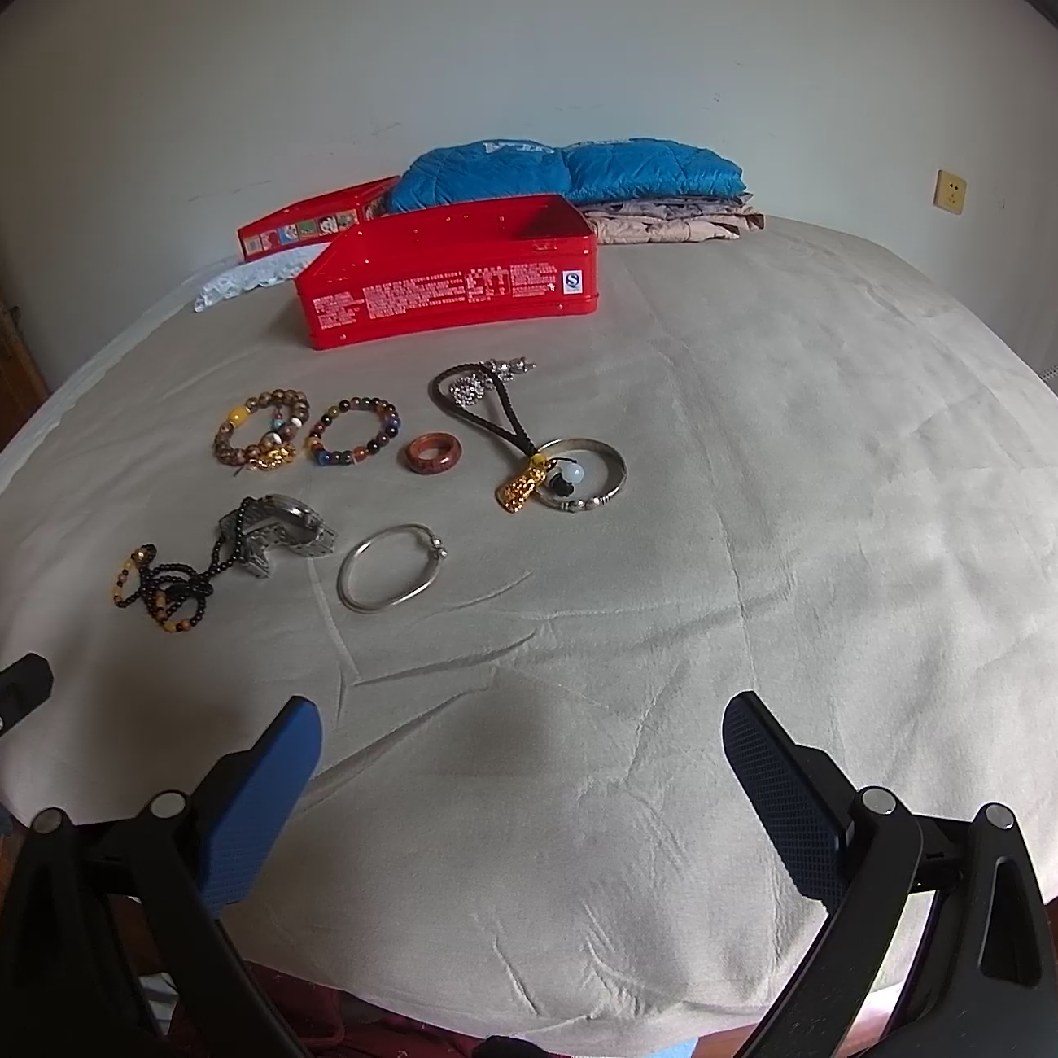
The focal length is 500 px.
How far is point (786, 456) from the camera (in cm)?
24.3
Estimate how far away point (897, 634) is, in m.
0.171
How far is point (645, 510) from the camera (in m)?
0.225
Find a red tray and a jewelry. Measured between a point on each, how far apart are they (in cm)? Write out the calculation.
Red tray: pixel (496, 259), depth: about 33.3 cm
Jewelry: pixel (438, 553), depth: about 21.7 cm
Offset across the image: about 22.5 cm
Depth offset = 33.3 - 21.7 = 11.6 cm
Total distance = sqrt(offset across the image^2 + depth offset^2) = sqrt(22.5^2 + 11.6^2) = 25.3 cm
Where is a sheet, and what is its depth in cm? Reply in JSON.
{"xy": [858, 519], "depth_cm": 21.1}
